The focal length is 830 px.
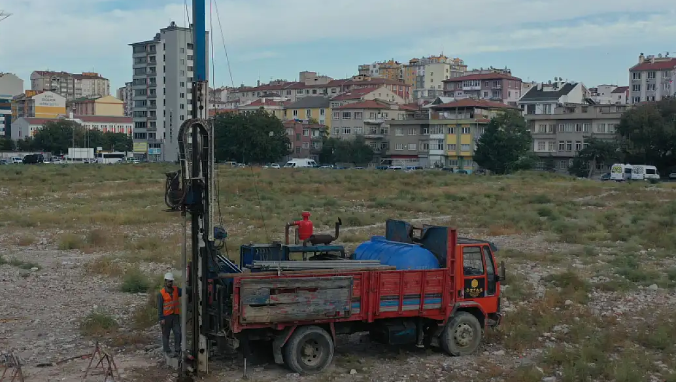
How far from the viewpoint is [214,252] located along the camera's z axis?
1258 cm

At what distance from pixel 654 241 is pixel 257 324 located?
73.1 ft

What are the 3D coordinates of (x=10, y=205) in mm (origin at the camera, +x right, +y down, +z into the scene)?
(-17499, 783, 42791)

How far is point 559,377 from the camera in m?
13.3

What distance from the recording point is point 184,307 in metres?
12.1

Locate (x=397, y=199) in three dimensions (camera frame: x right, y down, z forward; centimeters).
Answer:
(347, 53, 4907)

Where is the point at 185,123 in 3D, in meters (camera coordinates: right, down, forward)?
(-2.19, -0.96, 11.70)

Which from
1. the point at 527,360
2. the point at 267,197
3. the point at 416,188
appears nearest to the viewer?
the point at 527,360

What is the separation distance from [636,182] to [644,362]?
2361 inches

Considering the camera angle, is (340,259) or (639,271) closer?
(340,259)

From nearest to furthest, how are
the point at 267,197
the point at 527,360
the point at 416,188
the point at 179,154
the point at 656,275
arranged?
1. the point at 179,154
2. the point at 527,360
3. the point at 656,275
4. the point at 267,197
5. the point at 416,188

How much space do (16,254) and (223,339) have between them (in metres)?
15.4

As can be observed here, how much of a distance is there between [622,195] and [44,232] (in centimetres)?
3754

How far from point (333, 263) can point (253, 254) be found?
1.47m

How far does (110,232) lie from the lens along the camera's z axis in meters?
31.3

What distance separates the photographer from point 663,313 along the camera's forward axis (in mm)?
18463

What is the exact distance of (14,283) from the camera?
20.7m

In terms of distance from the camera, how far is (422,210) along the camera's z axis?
42830mm

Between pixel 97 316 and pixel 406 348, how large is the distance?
6.12 meters

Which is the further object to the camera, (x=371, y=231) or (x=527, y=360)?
(x=371, y=231)

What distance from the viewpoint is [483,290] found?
48.3ft

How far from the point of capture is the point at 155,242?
1097 inches

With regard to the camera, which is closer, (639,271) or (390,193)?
(639,271)
